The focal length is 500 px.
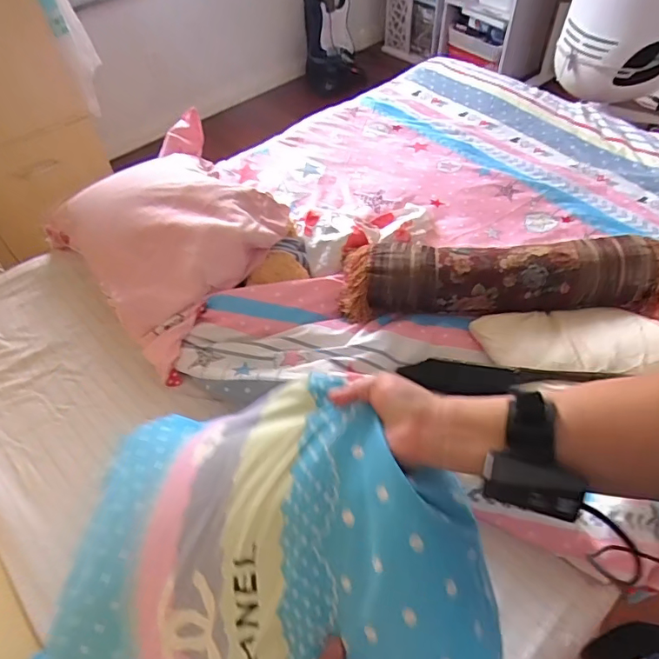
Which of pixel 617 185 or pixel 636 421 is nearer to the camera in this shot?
pixel 636 421

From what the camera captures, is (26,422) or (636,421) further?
(26,422)

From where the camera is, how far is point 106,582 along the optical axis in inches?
23.65

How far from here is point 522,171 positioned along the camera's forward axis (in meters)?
1.34

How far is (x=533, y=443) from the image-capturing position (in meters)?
0.38

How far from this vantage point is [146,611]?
563 mm

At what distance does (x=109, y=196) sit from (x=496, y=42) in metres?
2.26

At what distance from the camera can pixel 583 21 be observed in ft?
5.70

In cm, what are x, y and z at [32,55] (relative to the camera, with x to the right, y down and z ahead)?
(-78.2, -72.2, 131.2)

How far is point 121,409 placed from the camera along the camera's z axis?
950 mm

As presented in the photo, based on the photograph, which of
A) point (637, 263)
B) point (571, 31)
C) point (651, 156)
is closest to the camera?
point (637, 263)

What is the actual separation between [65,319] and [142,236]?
27.3 cm

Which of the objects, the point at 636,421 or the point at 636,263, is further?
the point at 636,263

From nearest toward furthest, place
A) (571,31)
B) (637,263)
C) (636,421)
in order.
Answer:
(636,421) → (637,263) → (571,31)

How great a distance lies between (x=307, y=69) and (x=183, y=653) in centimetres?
244.0

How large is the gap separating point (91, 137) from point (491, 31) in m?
1.98

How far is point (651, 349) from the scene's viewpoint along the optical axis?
0.82 metres

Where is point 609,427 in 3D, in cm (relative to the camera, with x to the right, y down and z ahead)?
(20.7, 7.2, 36.9)

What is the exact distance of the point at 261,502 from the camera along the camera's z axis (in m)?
0.47

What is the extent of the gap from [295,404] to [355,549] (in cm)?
14.9

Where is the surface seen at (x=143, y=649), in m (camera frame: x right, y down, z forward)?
(-0.212, 0.363, 0.565)

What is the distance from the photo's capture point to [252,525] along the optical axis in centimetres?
46.9

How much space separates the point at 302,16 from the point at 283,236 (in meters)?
1.53
